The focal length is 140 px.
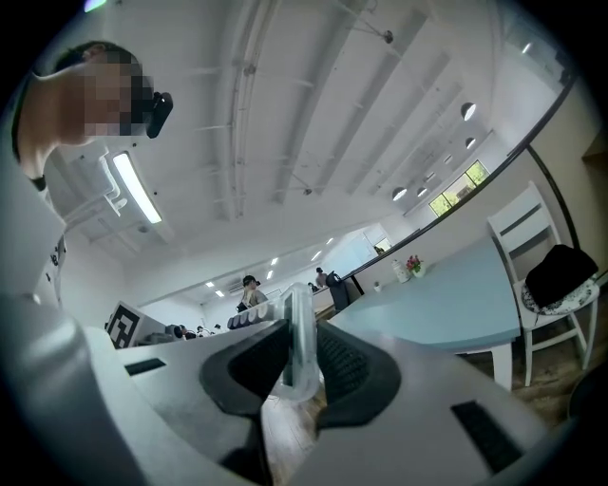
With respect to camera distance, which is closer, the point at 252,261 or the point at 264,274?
the point at 252,261

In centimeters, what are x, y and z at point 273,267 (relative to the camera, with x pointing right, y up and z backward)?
(-126.2, -84.4, -581.1)

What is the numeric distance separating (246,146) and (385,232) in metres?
5.068

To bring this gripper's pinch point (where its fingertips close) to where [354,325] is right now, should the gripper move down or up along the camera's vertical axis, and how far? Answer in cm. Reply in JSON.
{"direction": "down", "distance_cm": 39.5}

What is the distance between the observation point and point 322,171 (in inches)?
144.45

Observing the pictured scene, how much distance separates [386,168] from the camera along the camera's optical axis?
4.227 m

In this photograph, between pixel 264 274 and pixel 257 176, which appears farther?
pixel 264 274

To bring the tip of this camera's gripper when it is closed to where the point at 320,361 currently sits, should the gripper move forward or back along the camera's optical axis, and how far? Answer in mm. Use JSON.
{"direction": "back", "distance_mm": 20}

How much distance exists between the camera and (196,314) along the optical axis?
4906 millimetres

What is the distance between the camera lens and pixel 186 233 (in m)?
2.638

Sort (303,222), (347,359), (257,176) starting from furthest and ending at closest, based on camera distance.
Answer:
(303,222) > (257,176) > (347,359)

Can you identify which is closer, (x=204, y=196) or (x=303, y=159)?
(x=204, y=196)

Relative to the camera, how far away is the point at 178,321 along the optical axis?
3461 millimetres

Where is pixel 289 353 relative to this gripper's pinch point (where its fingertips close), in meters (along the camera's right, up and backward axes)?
(-0.004, -0.031, 0.010)

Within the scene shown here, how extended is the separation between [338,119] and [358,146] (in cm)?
111.9

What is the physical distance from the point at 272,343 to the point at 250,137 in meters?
2.745

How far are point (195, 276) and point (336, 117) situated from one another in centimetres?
430.3

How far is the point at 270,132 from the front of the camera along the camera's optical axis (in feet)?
6.652

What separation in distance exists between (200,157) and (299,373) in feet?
8.955

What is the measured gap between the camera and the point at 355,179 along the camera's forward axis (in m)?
4.489

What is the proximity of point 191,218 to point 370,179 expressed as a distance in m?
5.409

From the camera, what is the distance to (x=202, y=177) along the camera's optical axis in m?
2.027

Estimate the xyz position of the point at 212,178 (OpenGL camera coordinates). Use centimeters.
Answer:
(-163.3, 122.2, -216.2)

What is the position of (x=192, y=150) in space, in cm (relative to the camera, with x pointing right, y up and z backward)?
(-164.2, 143.0, -154.9)

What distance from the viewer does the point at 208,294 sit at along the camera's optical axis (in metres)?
5.411

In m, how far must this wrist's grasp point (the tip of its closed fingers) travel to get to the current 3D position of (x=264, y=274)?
6.235

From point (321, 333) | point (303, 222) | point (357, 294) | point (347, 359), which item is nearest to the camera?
point (347, 359)
